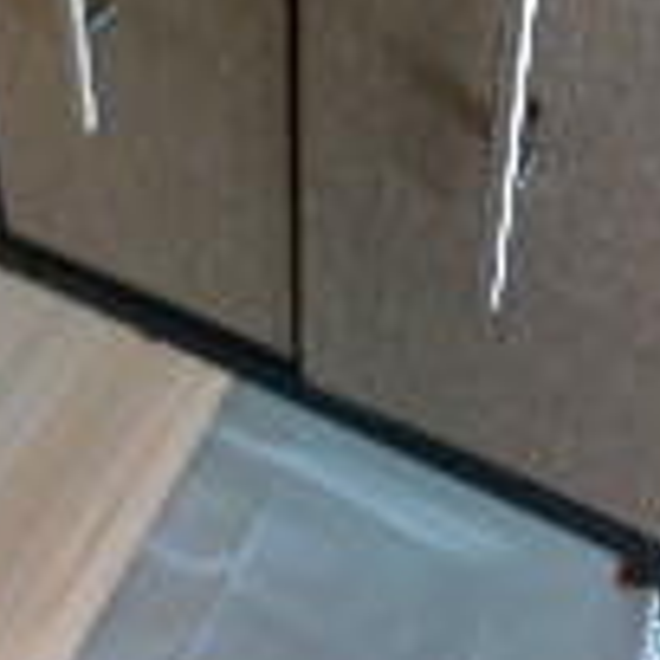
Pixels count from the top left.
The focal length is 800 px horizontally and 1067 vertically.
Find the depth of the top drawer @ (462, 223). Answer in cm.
The depth is 34.1 centimeters.
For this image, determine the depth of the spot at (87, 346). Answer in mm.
It's about 662 millimeters away.
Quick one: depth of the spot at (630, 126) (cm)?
Estimated at 29.7 centimeters.
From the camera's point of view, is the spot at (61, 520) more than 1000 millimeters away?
No
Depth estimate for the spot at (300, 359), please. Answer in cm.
That's 41.3 centimeters.
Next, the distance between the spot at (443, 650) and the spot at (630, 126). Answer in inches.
Best guess: 20.9 inches.
